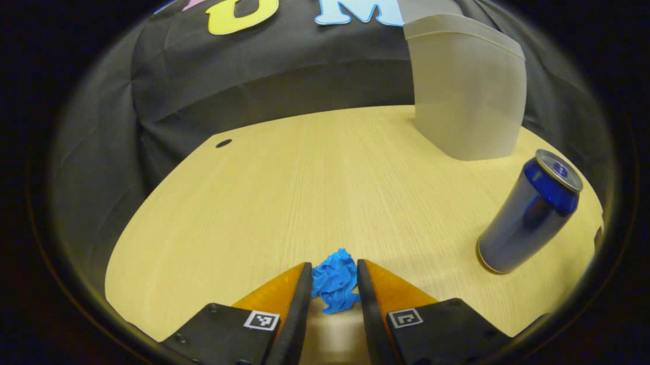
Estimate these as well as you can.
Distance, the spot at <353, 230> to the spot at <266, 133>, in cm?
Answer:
approximately 43.0 cm
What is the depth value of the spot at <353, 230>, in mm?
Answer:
approximately 192 mm
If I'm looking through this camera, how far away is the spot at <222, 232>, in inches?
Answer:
approximately 8.5 in
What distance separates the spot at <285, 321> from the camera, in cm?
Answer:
approximately 6.5 cm
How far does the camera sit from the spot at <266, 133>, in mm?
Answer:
approximately 504 mm
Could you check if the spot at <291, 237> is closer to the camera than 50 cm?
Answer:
yes
